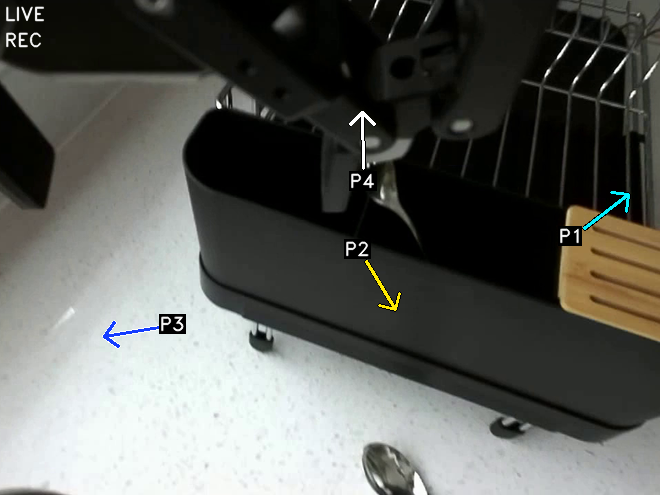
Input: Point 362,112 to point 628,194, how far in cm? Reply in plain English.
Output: It comes to 39.1 cm.
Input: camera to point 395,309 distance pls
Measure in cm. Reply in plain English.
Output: I'd estimate 28.1 cm.
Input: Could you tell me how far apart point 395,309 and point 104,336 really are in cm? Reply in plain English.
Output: approx 24.9 cm
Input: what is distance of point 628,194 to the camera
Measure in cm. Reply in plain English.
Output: That's 42.2 cm.
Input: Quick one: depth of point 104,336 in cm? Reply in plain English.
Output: About 39.4 cm.
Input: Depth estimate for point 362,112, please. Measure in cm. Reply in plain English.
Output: That's 10.5 cm.
